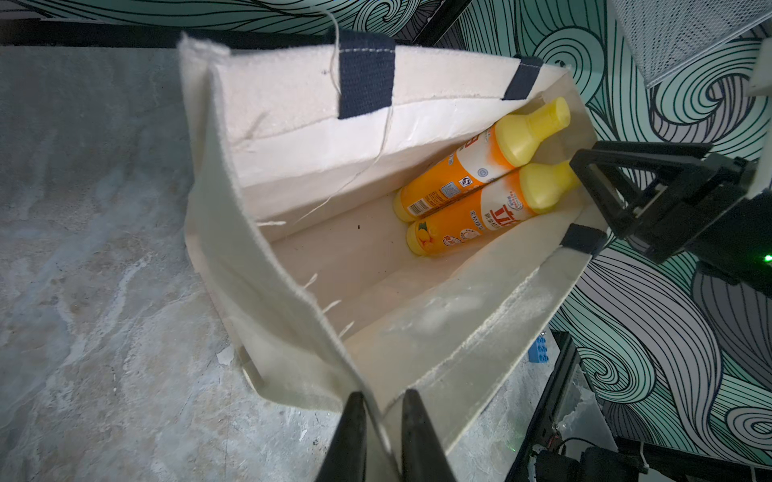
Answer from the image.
Prompt: distance gripper fingertips→the bottle at (502, 148)? [centimetres]
Response: About 26.3 centimeters straight-line.

